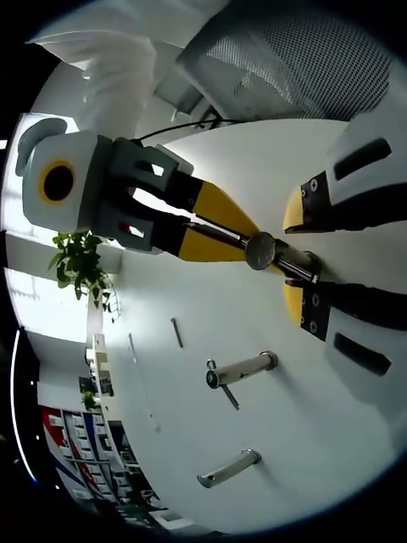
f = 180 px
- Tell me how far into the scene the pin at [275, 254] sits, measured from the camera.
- 8.1 centimeters
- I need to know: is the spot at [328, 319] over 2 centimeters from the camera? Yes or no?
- yes
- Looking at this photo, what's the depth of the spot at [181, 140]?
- 46.5 centimeters
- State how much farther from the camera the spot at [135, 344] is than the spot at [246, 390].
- 27.7 centimeters
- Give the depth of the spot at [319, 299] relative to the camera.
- 7.0 centimeters
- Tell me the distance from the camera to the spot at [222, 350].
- 17.6 centimeters
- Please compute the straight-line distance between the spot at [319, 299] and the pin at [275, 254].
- 3.1 centimeters
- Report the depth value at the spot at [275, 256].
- 8.2 centimeters
